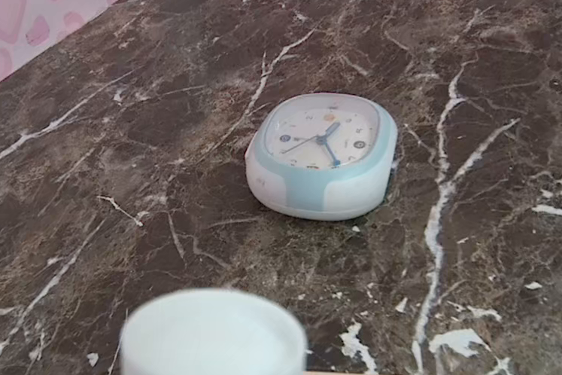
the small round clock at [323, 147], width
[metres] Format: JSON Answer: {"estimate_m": 0.091}
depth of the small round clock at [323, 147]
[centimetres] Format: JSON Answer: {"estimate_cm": 33.6}
